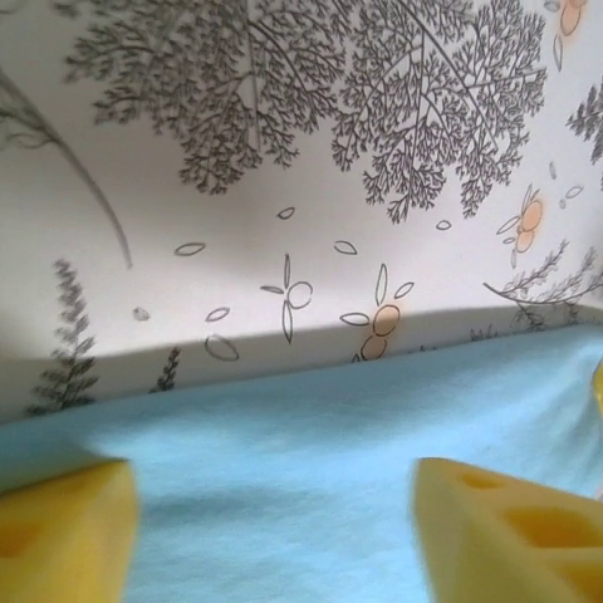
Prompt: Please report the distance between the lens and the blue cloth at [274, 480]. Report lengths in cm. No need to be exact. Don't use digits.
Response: Eleven centimetres.

